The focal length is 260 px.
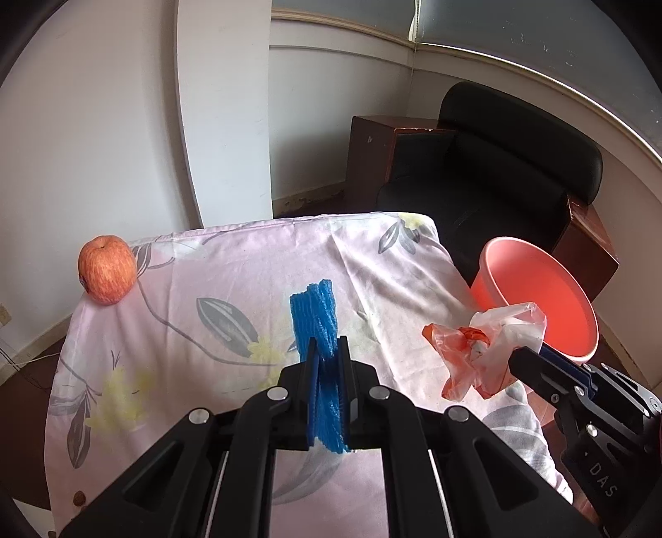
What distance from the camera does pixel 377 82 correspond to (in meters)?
1.025

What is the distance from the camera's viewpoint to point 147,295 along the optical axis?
0.244 meters

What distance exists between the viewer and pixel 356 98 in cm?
103.3

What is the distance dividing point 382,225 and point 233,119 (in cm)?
59.8

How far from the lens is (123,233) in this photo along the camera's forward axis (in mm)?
675

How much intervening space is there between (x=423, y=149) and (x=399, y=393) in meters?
0.924

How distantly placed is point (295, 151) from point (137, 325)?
1068 mm

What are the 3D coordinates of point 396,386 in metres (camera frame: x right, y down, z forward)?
(0.058, 0.090, 0.201)

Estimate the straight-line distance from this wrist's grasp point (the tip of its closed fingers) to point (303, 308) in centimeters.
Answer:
3.0

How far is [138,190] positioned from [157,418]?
79.0cm

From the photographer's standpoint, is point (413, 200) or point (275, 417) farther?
point (413, 200)

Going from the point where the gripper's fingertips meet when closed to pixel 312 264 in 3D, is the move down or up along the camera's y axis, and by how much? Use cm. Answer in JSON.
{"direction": "up", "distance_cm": 5.4}

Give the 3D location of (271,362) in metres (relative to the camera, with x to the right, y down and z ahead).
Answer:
(-0.050, 0.071, 0.210)

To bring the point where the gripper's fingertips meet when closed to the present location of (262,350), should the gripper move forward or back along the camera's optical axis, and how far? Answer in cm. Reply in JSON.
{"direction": "forward", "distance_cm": 8.7}

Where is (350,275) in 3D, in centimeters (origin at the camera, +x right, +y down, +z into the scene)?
(2.5, -0.7, 28.7)

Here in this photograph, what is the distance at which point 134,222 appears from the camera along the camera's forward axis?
0.683m

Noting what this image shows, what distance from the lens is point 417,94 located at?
1154mm

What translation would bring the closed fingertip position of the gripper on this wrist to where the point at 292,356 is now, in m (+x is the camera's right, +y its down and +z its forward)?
(-0.031, 0.032, 0.087)

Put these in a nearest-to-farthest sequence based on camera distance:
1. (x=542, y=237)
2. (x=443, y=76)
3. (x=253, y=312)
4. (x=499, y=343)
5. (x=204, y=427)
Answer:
(x=204, y=427)
(x=499, y=343)
(x=253, y=312)
(x=542, y=237)
(x=443, y=76)

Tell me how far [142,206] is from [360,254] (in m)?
0.794

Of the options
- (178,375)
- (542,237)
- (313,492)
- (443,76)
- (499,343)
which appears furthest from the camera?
(443,76)

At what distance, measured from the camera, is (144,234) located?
2.405 ft

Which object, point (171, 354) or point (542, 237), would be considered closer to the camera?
point (171, 354)

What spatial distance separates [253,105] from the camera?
60.9cm

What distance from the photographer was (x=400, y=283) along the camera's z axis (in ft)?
0.921

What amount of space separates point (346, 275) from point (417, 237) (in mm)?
126

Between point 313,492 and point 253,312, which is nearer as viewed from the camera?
point 313,492
